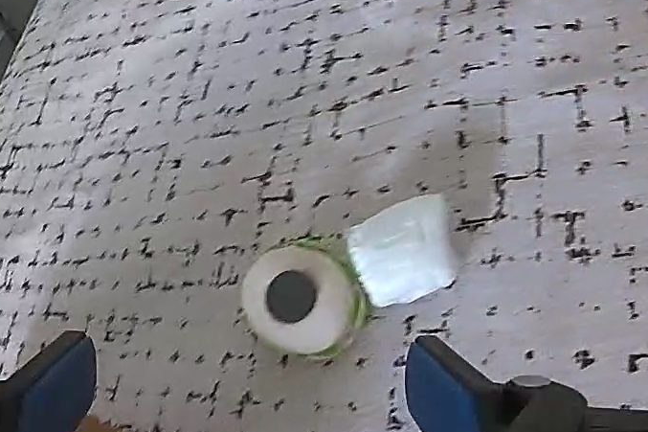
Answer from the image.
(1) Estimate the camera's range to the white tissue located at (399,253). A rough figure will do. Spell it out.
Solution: Twelve inches
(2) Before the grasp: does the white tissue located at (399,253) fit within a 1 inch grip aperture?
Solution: No
